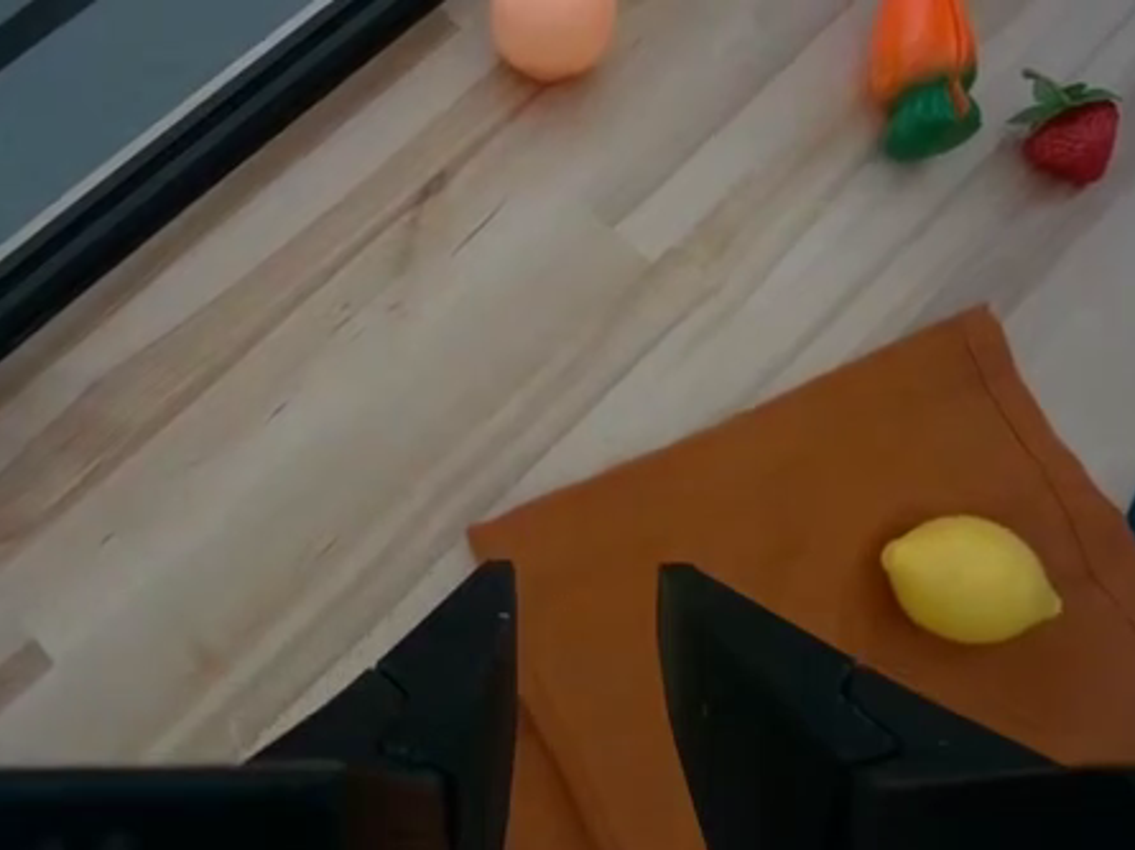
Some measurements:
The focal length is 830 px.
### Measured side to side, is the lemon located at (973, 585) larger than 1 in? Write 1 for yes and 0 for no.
1

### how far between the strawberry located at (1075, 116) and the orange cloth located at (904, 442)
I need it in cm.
Roughly 15.7 cm

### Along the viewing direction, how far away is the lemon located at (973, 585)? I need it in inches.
Roughly 10.8 in

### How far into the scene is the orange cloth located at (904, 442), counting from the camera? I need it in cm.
Roughly 31.9 cm

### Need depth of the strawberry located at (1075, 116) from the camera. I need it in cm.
Roughly 33.6 cm

